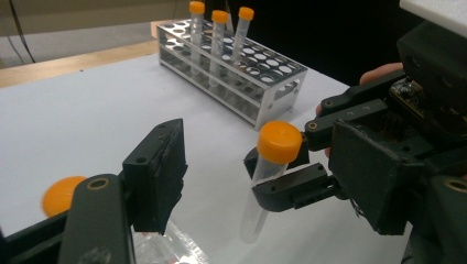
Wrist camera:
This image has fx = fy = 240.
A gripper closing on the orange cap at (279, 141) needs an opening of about 2.1 cm.
